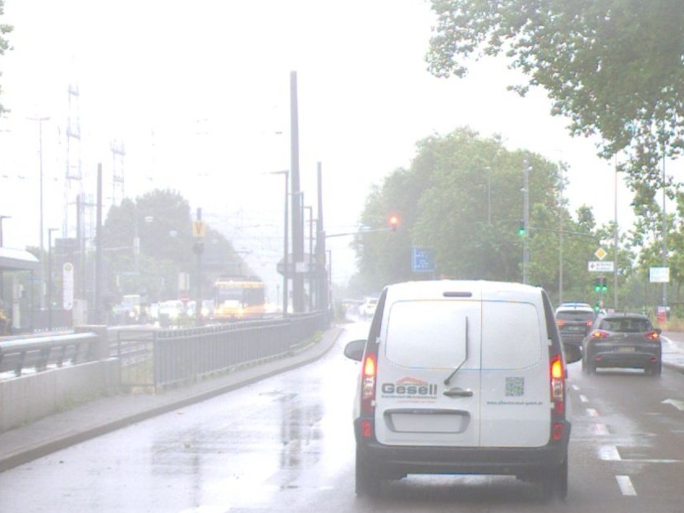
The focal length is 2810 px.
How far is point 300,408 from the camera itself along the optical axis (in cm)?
2179

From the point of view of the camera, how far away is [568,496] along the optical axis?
72.4 ft

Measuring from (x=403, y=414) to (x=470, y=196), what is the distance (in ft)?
5.78

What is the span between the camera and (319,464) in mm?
21783

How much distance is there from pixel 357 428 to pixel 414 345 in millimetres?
779

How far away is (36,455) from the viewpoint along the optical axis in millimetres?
26299

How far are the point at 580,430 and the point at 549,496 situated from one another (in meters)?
0.77

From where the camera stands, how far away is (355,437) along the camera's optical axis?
21.8 m

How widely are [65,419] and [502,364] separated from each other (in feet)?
38.1

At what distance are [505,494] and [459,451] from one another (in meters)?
0.49

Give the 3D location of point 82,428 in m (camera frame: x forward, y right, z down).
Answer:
(30.60, -2.81, 1.85)

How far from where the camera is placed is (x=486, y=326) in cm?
2183

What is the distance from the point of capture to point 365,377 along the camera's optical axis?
2187 cm

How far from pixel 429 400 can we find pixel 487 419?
480mm

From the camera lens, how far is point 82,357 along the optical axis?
124 ft

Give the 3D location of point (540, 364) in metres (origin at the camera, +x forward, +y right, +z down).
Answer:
(21.80, 1.54, 0.84)

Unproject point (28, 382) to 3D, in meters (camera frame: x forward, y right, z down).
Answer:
(30.17, -3.35, 1.34)

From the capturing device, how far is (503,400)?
71.5 feet
